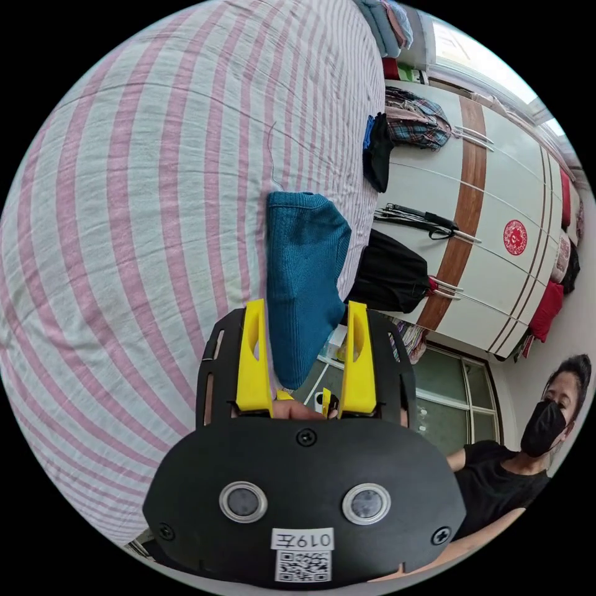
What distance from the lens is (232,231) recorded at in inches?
5.00

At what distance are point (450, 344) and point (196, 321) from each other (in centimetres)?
258.7

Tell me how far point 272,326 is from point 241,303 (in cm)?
7.1

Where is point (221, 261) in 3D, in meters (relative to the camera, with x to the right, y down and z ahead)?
(-0.063, -0.032, 0.127)

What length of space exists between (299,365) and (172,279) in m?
0.21

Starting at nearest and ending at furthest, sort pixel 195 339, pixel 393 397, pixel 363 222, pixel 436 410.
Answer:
pixel 393 397 → pixel 195 339 → pixel 363 222 → pixel 436 410

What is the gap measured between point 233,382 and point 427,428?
1.90 m

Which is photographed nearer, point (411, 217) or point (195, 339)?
point (195, 339)

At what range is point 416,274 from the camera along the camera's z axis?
111.5 cm

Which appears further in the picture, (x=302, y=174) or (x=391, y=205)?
(x=391, y=205)

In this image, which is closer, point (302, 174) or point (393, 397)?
point (393, 397)

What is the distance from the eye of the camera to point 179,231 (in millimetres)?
88

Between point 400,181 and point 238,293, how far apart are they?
138.7 centimetres

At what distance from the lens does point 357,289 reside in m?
1.34

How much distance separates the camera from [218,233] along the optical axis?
0.12m

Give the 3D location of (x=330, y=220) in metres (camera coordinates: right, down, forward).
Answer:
(0.045, -0.125, 0.249)

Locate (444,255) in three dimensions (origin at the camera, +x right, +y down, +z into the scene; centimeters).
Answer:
(106.4, -34.3, 101.8)

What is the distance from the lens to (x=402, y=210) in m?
1.02

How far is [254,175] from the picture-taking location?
0.12 metres

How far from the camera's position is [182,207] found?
0.08 metres

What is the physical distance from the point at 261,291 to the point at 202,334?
0.08 metres

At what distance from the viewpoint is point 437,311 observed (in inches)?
47.75

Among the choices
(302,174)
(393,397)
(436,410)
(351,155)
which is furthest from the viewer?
(436,410)
